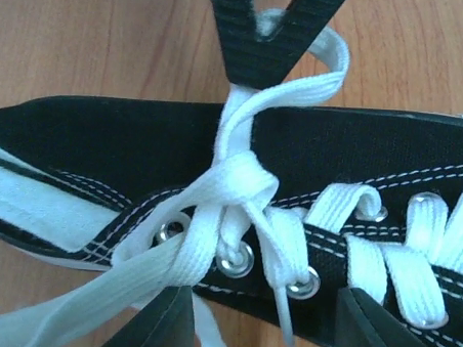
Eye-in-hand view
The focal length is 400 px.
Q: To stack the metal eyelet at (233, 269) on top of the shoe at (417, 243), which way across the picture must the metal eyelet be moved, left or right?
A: right
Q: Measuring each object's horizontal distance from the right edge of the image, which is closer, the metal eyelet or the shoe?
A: the shoe
